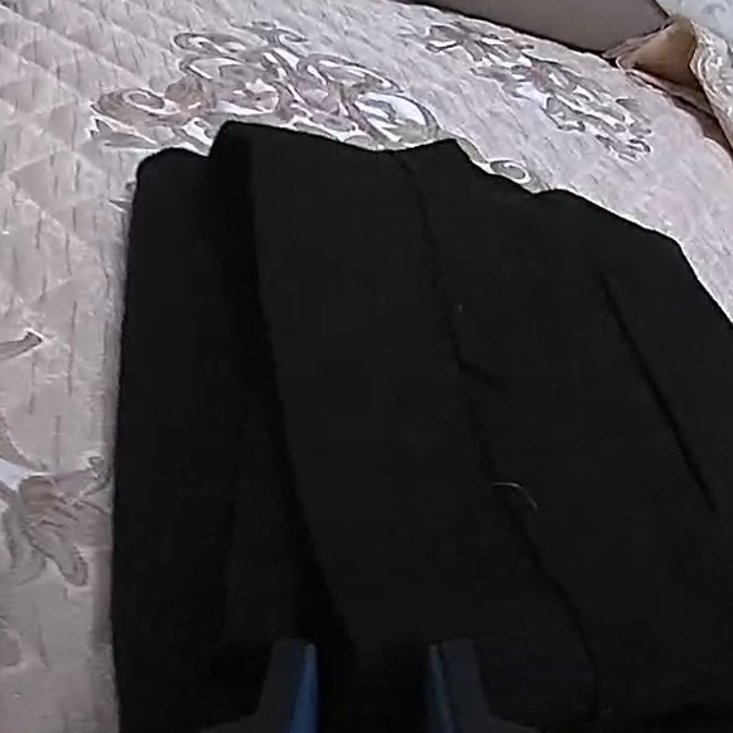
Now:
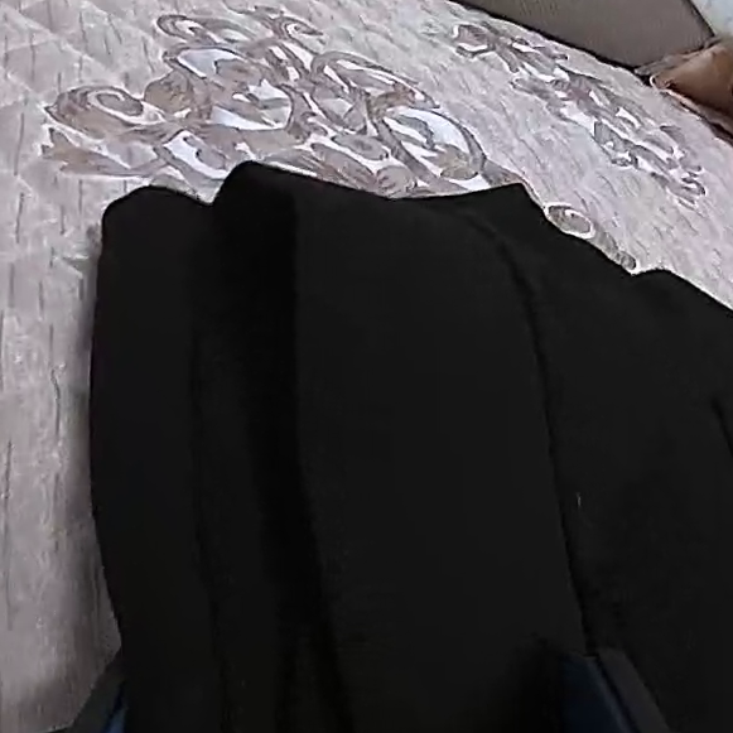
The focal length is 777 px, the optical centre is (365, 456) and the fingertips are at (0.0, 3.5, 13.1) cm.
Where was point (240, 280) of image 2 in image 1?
[224, 197]
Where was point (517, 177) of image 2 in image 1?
[460, 138]
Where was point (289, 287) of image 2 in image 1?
[251, 193]
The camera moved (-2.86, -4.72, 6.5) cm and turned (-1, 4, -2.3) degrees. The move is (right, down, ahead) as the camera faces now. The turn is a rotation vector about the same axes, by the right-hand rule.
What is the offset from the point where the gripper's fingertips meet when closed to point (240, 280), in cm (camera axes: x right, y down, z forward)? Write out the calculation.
Match in image 1: (224, 197)
Lens distortion: too large to triangulate
Depth by eye ~ 14.5 cm
Right of the camera = (x - centre x) * depth / focal length = (240 - 365) * 14.5 / 777 = -2.3 cm
Down from the camera = (y - centre y) * depth / focal length = (280 - 456) * 14.5 / 777 = -3.3 cm
From the fingertips = (right, down, depth) - fingertips = (-2.3, -3.3, 14.5) - (0.0, 3.5, 13.1) = (-2.3, -6.8, 1.4) cm
Between the fingers? no
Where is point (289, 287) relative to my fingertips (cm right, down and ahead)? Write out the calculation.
Match in image 1: (251, 193)
Lens distortion: too large to triangulate
Depth by eye ~ 13.4 cm
Right of the camera = (x - centre x) * depth / focal length = (289 - 365) * 13.4 / 777 = -1.3 cm
Down from the camera = (y - centre y) * depth / focal length = (287 - 456) * 13.4 / 777 = -2.9 cm
From the fingertips = (right, down, depth) - fingertips = (-1.3, -2.9, 13.4) - (0.0, 3.5, 13.1) = (-1.3, -6.4, 0.3) cm
Between the fingers? no
